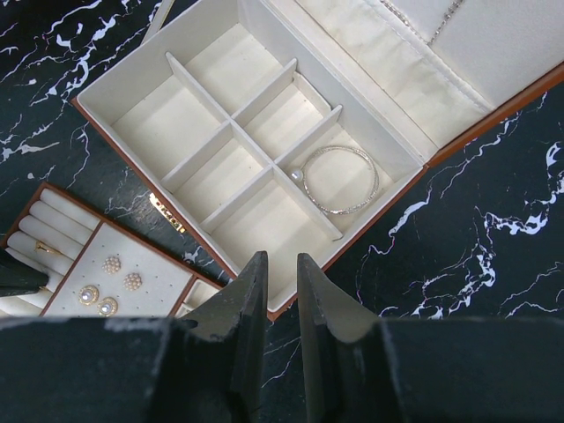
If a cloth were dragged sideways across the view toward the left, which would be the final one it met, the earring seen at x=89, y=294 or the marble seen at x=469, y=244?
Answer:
the earring
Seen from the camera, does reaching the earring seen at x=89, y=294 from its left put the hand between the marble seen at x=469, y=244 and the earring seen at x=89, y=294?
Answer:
no
